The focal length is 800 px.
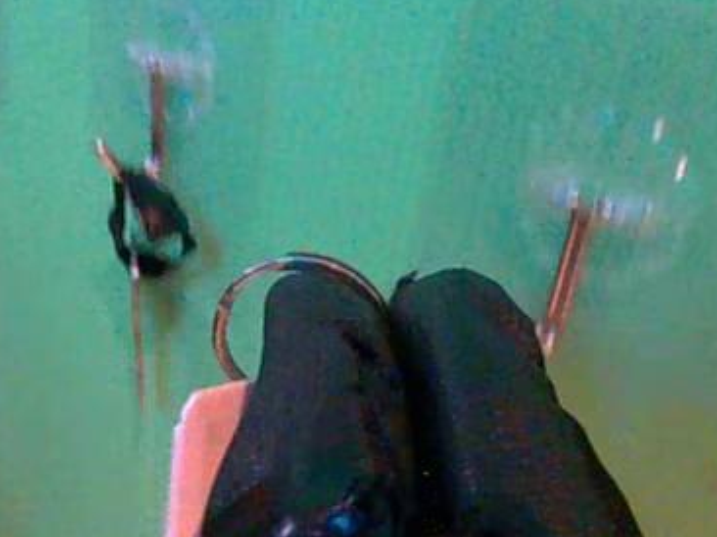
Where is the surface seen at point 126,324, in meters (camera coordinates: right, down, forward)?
(-0.064, 0.015, 0.219)

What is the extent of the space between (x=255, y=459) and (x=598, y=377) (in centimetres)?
8.8

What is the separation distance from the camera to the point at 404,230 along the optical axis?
15.4 cm

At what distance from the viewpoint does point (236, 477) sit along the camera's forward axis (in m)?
0.07

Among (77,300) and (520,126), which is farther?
(77,300)

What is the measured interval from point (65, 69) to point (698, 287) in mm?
159

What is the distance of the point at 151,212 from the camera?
18.4cm

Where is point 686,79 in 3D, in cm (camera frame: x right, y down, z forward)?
(4.8, -2.8, 11.6)

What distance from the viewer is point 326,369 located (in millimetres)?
71

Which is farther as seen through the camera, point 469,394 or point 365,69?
point 365,69

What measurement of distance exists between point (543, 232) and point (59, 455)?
20.1cm

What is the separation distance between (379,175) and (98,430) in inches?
5.62

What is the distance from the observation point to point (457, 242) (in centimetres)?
14.7

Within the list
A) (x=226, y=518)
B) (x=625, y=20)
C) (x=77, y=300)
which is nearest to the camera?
(x=226, y=518)

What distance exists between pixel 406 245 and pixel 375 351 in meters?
0.08

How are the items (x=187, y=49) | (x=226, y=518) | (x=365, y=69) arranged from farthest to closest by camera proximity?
(x=187, y=49), (x=365, y=69), (x=226, y=518)

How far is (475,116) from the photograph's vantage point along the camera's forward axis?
138mm

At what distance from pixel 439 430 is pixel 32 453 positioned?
0.25m

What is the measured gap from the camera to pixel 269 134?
16.8 cm

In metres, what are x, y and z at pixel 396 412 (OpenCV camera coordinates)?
(0.003, 0.013, 0.071)

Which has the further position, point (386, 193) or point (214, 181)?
point (214, 181)

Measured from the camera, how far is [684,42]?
115 mm

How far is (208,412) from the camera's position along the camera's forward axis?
82 mm
